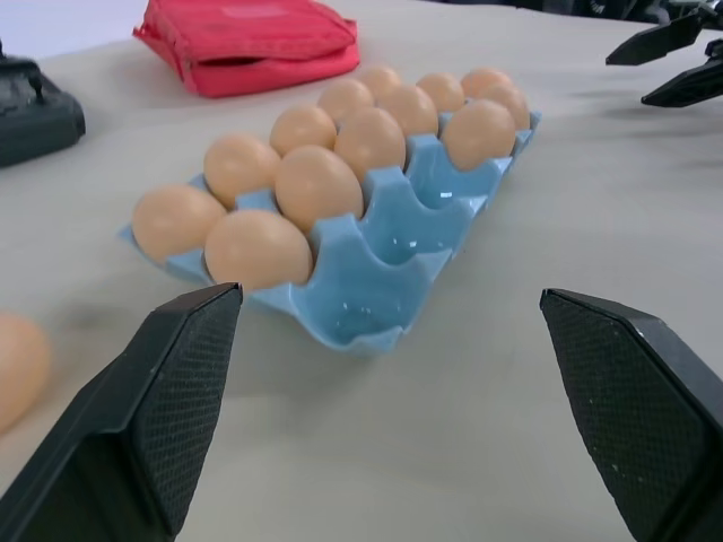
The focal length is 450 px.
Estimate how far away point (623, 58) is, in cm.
39.1
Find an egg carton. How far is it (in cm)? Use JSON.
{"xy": [380, 262], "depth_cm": 18.1}
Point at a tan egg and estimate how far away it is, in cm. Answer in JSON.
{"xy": [174, 217], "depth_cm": 18.3}
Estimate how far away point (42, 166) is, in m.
0.32
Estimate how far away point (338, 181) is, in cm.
19.2
